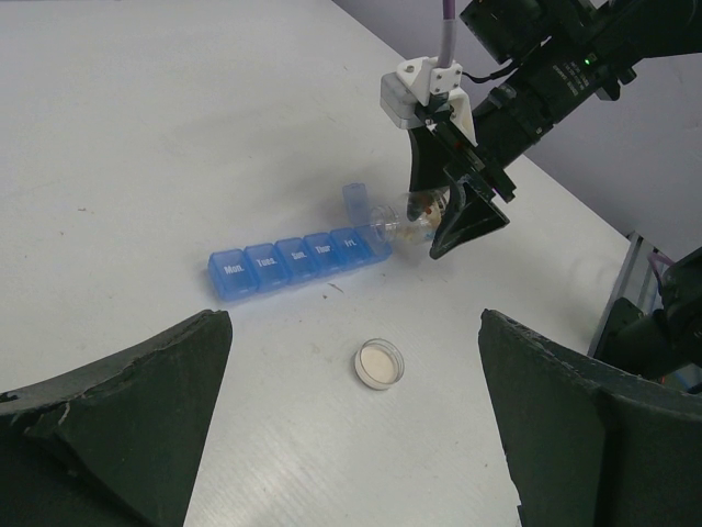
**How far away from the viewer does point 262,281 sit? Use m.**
Around 0.340 metres

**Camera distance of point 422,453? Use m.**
Around 0.327 metres

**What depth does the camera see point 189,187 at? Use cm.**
Around 39.7 centimetres

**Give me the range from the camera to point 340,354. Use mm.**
Around 352 millimetres

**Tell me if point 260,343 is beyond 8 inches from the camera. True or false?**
True

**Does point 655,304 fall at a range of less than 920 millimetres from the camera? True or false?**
True

